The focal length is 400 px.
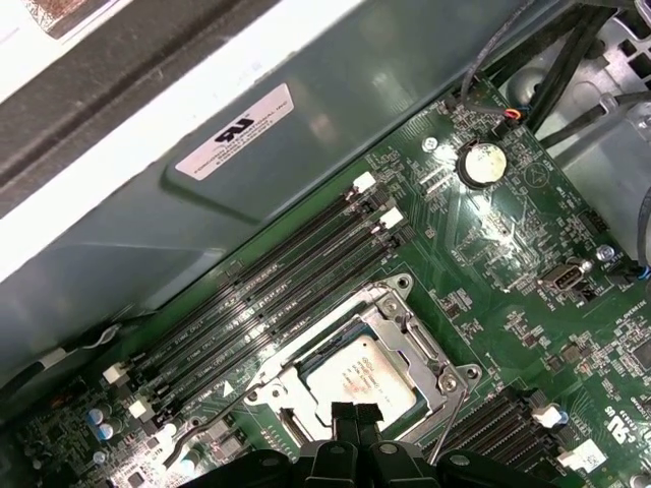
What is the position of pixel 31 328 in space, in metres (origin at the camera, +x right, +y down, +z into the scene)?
(-0.091, 0.025, 0.123)

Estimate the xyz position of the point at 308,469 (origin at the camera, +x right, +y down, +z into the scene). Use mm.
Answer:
(-4, 53, 97)

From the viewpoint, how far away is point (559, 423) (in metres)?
0.182

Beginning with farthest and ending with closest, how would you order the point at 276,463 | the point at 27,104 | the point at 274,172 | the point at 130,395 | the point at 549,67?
the point at 549,67 → the point at 130,395 → the point at 274,172 → the point at 276,463 → the point at 27,104

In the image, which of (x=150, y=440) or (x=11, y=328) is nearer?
(x=11, y=328)

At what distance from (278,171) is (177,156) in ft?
0.194

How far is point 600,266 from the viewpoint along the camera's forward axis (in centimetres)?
19.6

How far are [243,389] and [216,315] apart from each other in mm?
40

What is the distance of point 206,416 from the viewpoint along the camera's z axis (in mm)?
203

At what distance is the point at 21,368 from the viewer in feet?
0.500

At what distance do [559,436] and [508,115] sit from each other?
0.147 metres

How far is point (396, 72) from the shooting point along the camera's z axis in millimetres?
131

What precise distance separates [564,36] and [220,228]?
206 millimetres

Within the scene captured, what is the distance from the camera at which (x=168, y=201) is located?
0.326ft

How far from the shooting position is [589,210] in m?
0.194

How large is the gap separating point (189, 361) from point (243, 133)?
14.6cm

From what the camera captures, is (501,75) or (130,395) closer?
(130,395)

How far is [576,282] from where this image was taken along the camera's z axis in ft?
0.606

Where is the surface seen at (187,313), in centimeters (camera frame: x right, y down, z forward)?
(-7.0, 3.3, 20.3)

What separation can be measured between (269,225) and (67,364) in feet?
0.370

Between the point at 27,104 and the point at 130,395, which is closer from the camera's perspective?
the point at 27,104

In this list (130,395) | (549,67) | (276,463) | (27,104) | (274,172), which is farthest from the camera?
(549,67)

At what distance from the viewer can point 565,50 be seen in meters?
0.205
